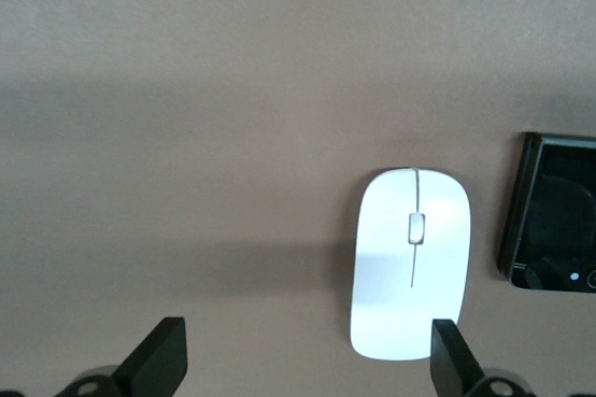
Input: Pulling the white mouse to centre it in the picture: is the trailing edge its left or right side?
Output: right
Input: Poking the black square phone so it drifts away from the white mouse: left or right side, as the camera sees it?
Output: left
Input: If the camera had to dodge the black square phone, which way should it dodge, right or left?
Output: left
